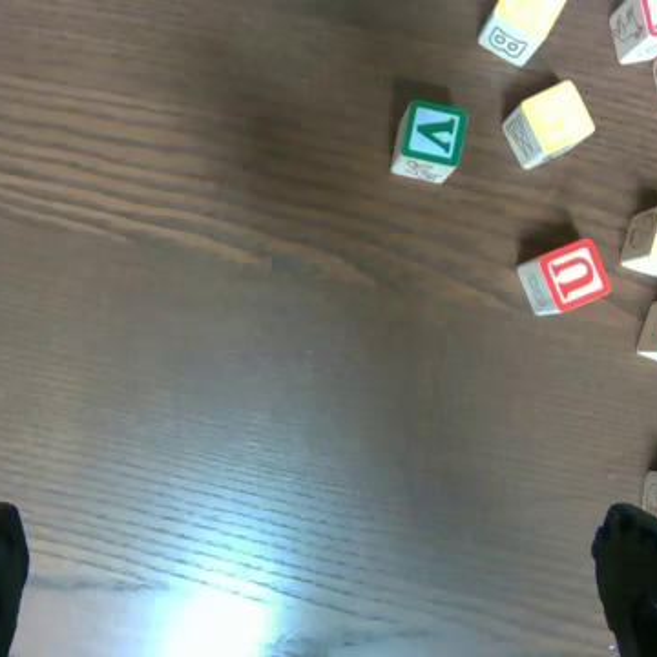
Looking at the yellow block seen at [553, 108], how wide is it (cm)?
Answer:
2.9
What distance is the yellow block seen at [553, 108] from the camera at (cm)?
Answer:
29.9
